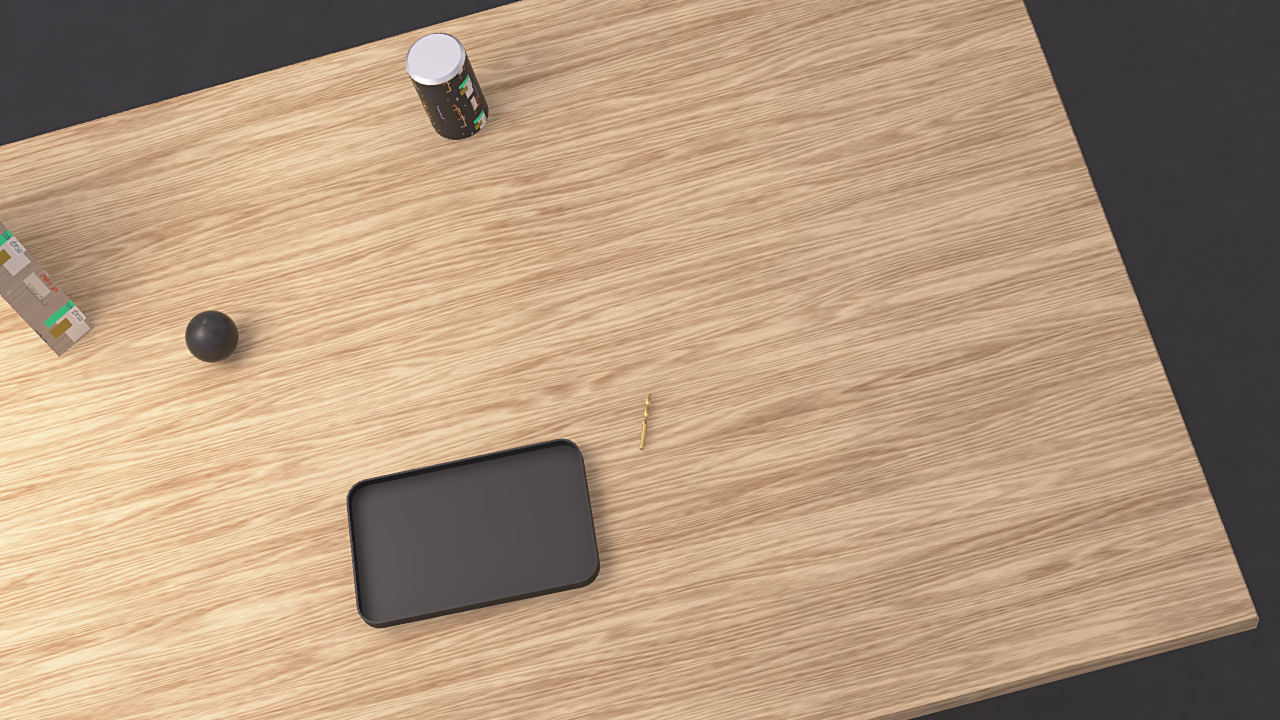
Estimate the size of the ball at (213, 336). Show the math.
True size ≈ 5.5 cm
Opposite edges: (185, 336), (238, 336)
Apparent size = 238 − 185 = 53 px
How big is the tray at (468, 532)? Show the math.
True size ≈ 24.9 cm
Opposite edges: (352, 557), (590, 508)
Apparent size = √((590 − 352)² + (557 − 508)²) = 243 px
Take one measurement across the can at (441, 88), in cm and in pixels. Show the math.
True size ≈ 6.4 cm
Opposite edges: (420, 98), (474, 75)
Apparent size = √((474 − 420)² + (98 − 75)²) = 59 px
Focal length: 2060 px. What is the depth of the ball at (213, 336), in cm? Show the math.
Distance = focal length × true size ÷ apparent size = 2060 × 5.5 ÷ 53 = 213.8 cm
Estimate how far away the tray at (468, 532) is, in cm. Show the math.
Distance = focal length × true size ÷ apparent size = 2060 × 24.9 ÷ 243 = 211.1 cm
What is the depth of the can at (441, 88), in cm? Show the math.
Distance = focal length × true size ÷ apparent size = 2060 × 6.4 ÷ 59 = 223.5 cm
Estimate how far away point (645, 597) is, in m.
2.034
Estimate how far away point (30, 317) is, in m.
2.180
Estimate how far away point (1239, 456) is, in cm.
268.8
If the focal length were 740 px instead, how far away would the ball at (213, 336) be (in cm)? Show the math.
Distance = focal length × true size ÷ apparent size = 740 × 5.5 ÷ 53 = 76.8 cm
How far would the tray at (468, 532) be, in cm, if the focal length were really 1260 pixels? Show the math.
Distance = focal length × true size ÷ apparent size = 1260 × 24.9 ÷ 243 = 129.1 cm
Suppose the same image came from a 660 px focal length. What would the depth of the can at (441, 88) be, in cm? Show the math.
Distance = focal length × true size ÷ apparent size = 660 × 6.4 ÷ 59 = 71.6 cm
